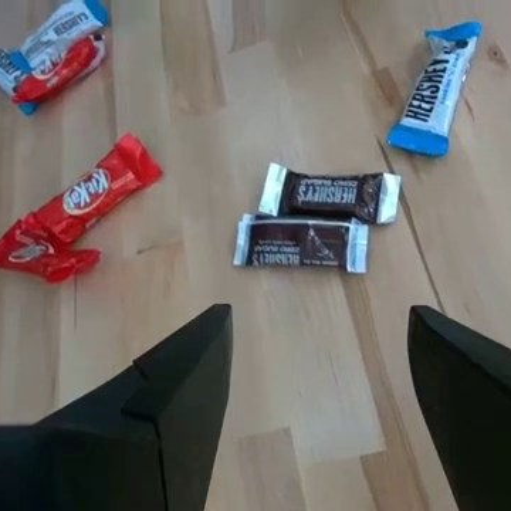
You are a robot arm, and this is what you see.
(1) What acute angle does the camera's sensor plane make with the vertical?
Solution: 60°.
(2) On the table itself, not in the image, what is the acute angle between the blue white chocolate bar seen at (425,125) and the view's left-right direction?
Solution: 65°.
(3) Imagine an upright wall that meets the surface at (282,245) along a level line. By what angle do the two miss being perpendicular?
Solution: 10°.
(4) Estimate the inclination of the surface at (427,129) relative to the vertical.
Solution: 76°.
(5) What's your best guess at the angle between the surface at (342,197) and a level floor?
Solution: 2°.
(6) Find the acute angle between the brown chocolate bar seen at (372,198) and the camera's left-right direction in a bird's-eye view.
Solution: 15°.
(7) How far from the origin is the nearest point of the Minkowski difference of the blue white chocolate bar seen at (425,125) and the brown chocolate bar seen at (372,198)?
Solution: 1.6 cm.
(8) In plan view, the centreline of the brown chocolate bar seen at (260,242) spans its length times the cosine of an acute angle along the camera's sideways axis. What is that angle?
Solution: 12°.
